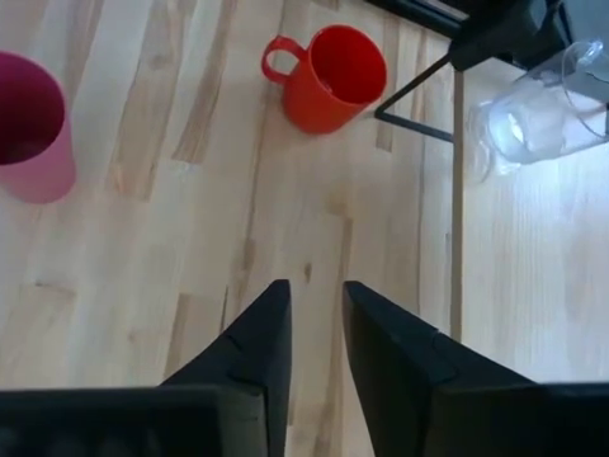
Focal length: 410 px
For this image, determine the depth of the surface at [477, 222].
Looks like 13.8in.
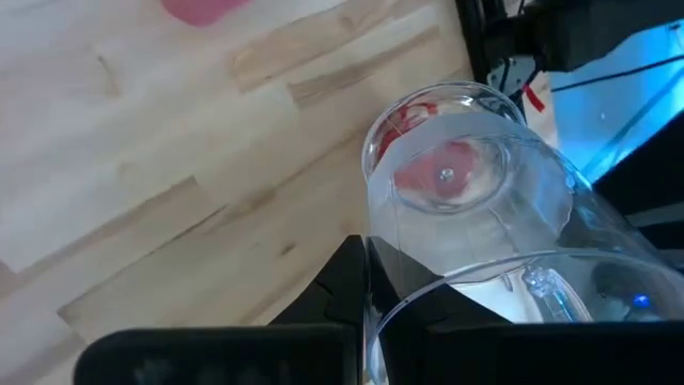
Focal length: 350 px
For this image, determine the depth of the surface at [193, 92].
Looks like 12.8in.
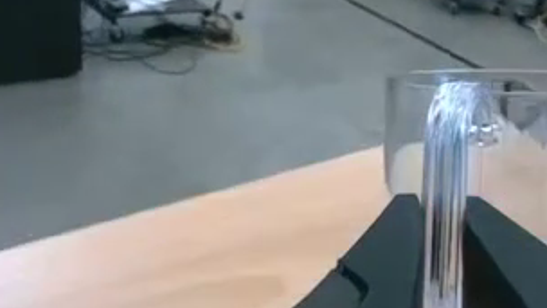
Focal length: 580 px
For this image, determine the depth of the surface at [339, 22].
Looks like 129.9in.
